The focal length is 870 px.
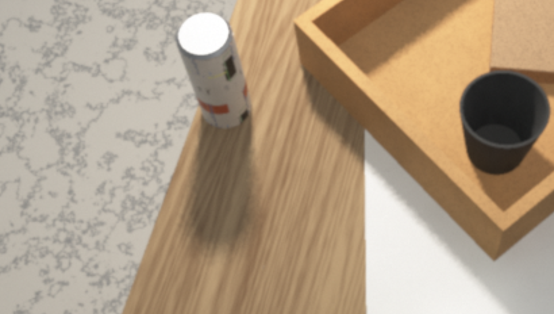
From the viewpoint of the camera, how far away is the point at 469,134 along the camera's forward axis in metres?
0.797

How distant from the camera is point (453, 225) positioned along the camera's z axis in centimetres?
83.9

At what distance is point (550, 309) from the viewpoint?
78.9 cm

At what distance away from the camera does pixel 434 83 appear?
913 millimetres

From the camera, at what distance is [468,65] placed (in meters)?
0.918

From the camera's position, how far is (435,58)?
926 millimetres

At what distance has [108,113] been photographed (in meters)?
1.734

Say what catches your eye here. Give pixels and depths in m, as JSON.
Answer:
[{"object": "cup", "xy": [501, 119], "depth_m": 0.869}, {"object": "can", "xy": [214, 69], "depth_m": 0.821}]

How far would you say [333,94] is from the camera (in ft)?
3.011
